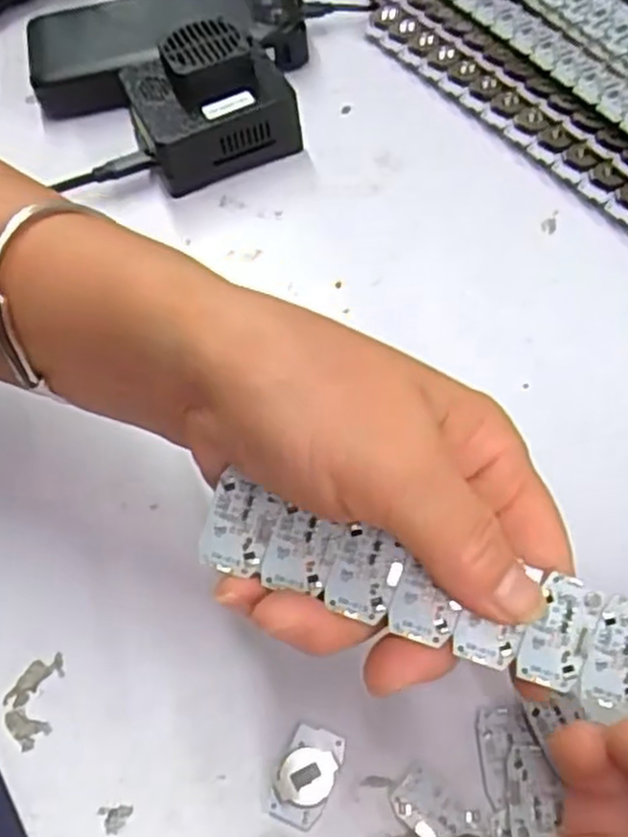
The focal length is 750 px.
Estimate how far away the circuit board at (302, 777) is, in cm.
24.5
